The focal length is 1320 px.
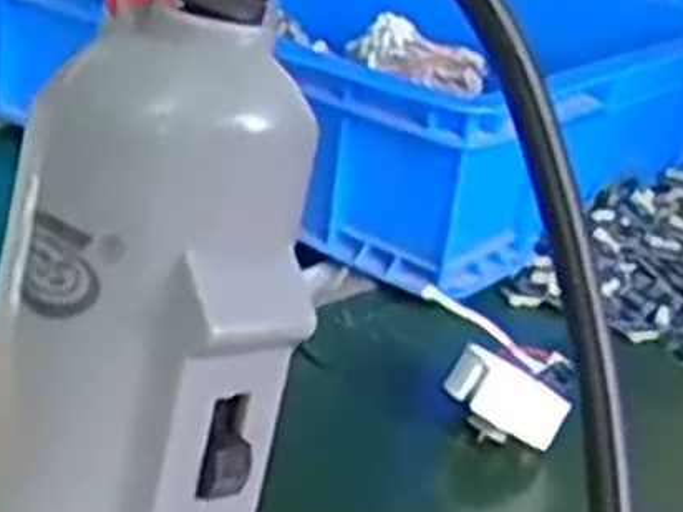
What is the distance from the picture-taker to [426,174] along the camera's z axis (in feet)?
2.350

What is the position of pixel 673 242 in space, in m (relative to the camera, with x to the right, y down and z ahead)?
(0.214, -0.009, 0.866)

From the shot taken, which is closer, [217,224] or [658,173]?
[217,224]

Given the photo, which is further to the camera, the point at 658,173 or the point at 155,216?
the point at 658,173

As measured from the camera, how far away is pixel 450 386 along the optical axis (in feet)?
2.029

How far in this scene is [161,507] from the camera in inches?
6.07

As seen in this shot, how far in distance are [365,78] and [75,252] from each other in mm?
560

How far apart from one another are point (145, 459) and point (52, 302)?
0.83 inches

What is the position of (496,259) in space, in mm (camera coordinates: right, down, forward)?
(90, 2, 773)

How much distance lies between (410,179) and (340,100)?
2.29 inches

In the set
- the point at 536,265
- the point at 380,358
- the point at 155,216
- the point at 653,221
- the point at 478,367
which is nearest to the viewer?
the point at 155,216

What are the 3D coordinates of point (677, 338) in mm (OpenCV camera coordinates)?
(191, 47, 766)

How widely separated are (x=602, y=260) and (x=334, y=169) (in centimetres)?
18.6

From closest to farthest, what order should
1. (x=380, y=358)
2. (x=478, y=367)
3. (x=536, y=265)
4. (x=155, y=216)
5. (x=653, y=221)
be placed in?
1. (x=155, y=216)
2. (x=478, y=367)
3. (x=380, y=358)
4. (x=536, y=265)
5. (x=653, y=221)

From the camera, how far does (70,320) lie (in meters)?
0.152

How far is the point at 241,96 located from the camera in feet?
0.498

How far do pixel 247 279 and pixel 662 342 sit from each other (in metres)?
0.644

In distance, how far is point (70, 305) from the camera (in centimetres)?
15.1

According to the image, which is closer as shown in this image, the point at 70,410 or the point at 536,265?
the point at 70,410

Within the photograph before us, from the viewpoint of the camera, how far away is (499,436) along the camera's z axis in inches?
24.26

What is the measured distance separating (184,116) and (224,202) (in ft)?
0.036

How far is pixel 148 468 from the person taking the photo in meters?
0.152

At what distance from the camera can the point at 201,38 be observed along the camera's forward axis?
149 millimetres
